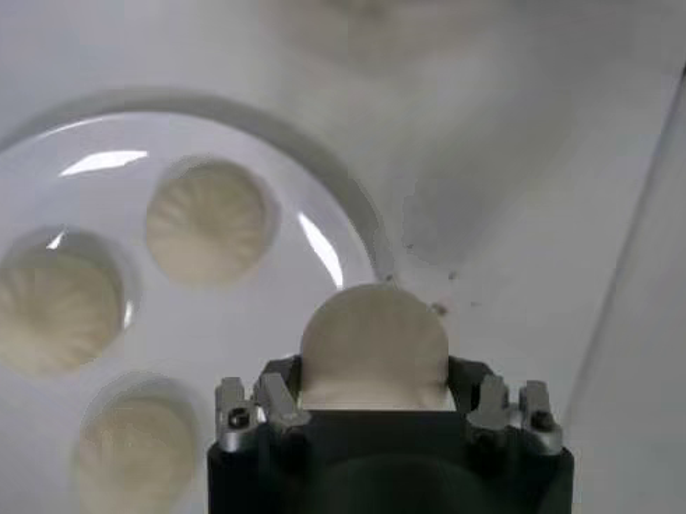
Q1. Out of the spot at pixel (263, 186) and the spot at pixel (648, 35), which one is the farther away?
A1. spot at pixel (648, 35)

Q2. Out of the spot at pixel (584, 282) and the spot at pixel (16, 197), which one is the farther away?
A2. spot at pixel (584, 282)

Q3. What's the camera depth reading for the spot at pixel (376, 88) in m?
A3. 0.362

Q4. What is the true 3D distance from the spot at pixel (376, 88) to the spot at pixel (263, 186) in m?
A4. 0.120

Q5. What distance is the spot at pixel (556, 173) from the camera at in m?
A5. 0.393

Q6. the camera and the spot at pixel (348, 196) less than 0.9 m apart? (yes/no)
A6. yes

